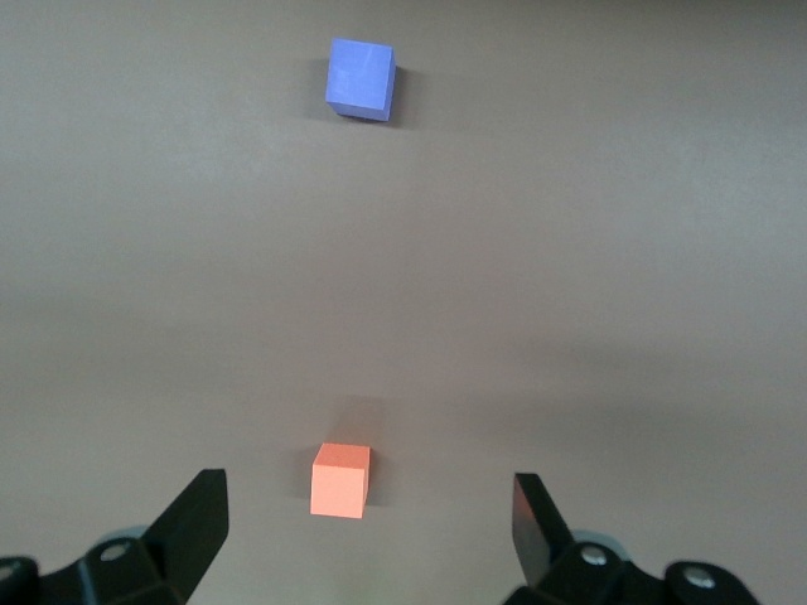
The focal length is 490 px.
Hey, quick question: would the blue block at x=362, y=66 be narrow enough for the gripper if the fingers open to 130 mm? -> yes
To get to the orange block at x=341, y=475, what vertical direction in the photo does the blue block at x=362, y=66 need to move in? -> down
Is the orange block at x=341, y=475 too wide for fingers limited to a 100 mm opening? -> no
